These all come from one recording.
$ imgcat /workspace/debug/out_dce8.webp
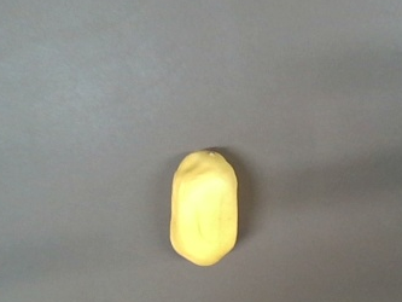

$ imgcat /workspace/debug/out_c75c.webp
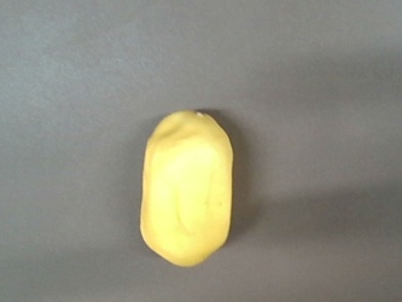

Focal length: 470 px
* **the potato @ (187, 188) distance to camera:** 252 millimetres
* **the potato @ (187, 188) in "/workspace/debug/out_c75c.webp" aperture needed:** 50 millimetres
